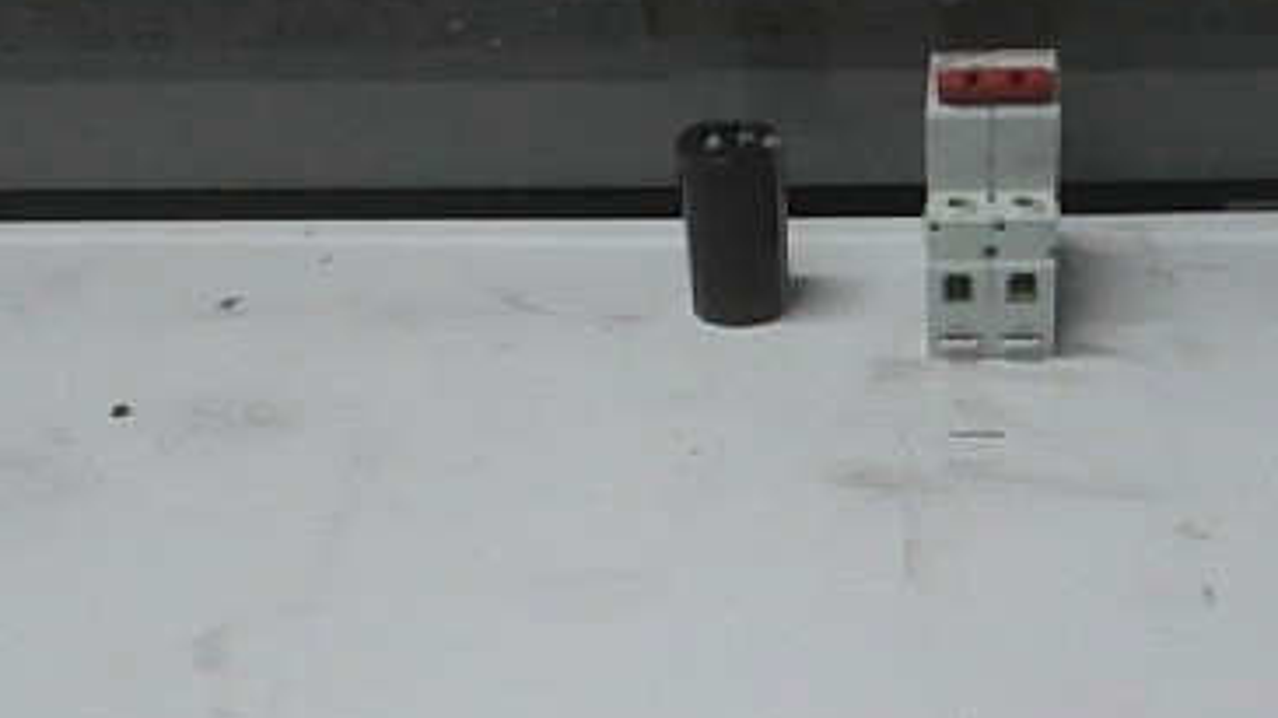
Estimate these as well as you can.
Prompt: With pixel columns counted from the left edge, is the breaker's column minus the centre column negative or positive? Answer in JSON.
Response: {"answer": "positive"}

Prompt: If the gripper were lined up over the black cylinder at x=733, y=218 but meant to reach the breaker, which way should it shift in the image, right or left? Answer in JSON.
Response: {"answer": "right"}

